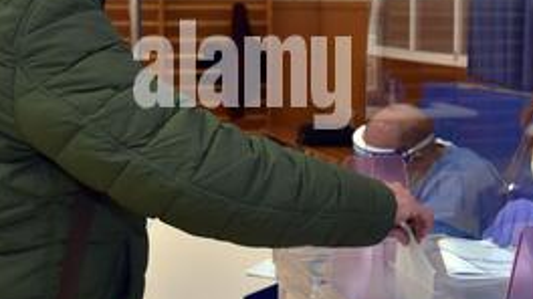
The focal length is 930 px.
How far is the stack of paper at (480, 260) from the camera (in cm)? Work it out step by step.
Opposite edges: (440, 255), (513, 260)
Physical span: about 11.3 cm
Span in pixels = sqrt((513 - 440)^2 + (260 - 255)^2) = 73 px
Distance = focal length * physical span / span in pixels = 930 * 11.3 / 73 = 144.0 cm
